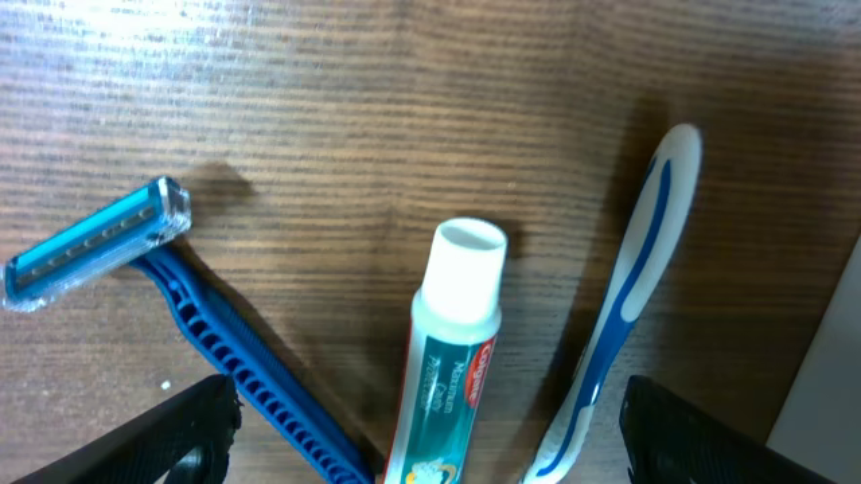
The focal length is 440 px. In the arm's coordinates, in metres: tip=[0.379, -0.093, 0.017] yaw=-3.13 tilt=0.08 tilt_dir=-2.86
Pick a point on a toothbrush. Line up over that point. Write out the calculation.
Toothbrush: at (662, 207)
Spot straight below the gripper: (425, 371)
Offset right in the image ≈ 0.055 m
Offset up in the image ≈ 0.036 m
Image right, in the arm's axes = (cos(yaw), sin(yaw)) = (cos(-3.13), sin(-3.13)) = (-1.000, -0.012)
Image up, in the arm's axes = (-sin(yaw), cos(yaw)) = (0.012, -1.000)
Move = offset right × image right + offset up × image up = 0.055 × (-1.000, -0.012) + 0.036 × (0.012, -1.000) = (-0.055, -0.037) m
Target = tip + move = (0.379, -0.093) + (-0.055, -0.037) = (0.324, -0.130) m
Distance to move = √((-0.055)² + (-0.037)²) = 0.066 m
Lined up already (within 0.02 m)? 0.066 ≥ 0.02, so no
